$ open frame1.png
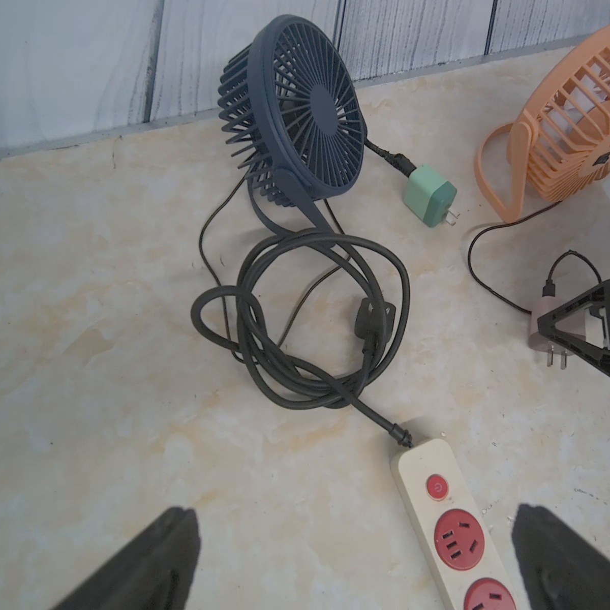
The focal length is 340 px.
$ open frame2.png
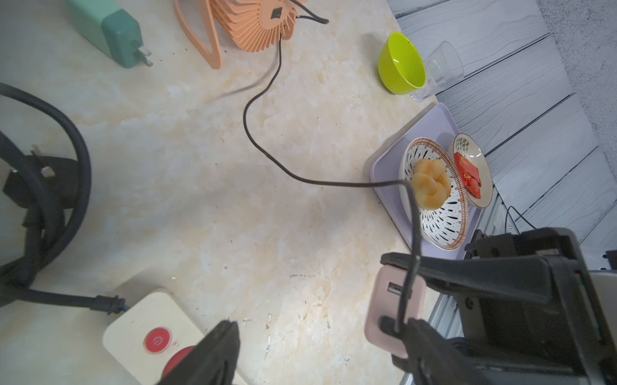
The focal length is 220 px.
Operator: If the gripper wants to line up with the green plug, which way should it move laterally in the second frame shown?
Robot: left
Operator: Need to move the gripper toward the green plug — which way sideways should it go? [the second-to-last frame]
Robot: right
